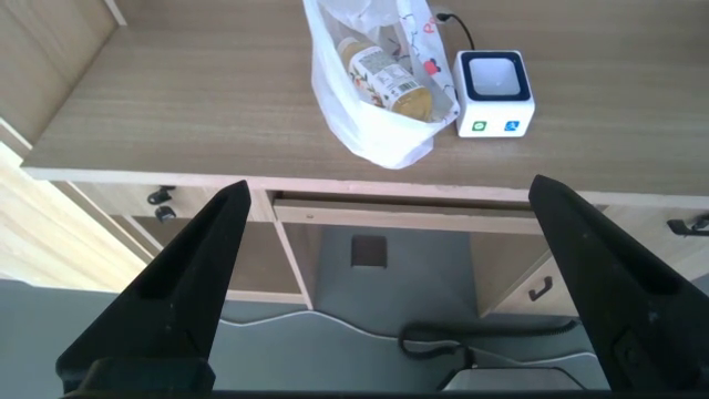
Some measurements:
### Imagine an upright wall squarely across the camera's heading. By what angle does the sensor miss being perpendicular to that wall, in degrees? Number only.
33

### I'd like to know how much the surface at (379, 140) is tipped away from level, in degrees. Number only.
79

